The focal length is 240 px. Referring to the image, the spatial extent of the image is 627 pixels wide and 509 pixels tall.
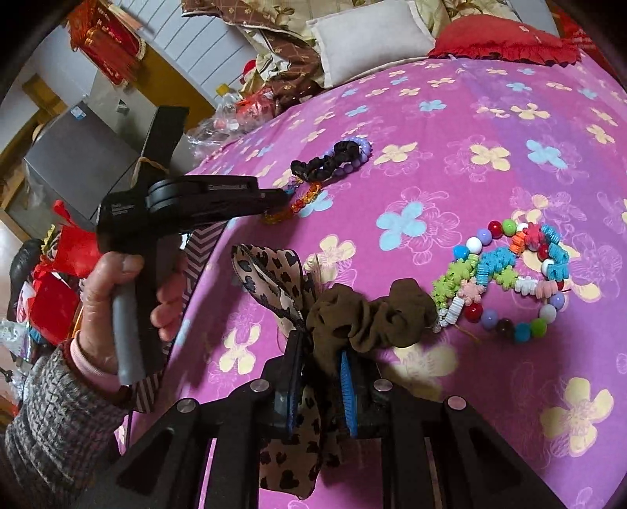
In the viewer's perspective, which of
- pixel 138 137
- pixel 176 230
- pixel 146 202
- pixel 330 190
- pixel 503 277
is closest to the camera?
pixel 503 277

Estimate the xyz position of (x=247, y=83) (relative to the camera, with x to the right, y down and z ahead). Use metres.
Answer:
(-0.289, -0.826, 0.751)

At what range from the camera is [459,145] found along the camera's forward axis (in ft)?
0.518

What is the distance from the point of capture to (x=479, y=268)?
0.094 meters

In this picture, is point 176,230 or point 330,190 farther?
point 330,190

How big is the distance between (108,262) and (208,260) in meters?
0.173

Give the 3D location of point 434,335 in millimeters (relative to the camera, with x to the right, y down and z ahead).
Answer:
(58, 28, 106)

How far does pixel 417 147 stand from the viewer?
185 mm

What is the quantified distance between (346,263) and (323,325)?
0.215 ft

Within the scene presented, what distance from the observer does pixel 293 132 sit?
15.71 inches

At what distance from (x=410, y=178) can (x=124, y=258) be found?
0.718 ft

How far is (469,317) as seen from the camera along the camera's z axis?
94 mm

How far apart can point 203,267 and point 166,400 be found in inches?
6.67

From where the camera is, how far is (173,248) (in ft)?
0.524

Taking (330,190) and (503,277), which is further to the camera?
(330,190)

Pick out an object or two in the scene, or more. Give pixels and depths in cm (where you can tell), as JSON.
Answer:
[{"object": "leopard-print bow", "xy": [270, 278], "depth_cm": 12.4}, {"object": "brown scrunchie", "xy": [368, 317], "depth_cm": 10.2}, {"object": "colourful bead bracelet", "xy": [509, 274]}, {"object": "pink flowered bedsheet", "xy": [470, 117], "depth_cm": 16.7}]

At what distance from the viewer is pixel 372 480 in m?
0.082

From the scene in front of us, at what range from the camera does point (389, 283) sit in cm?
13.6
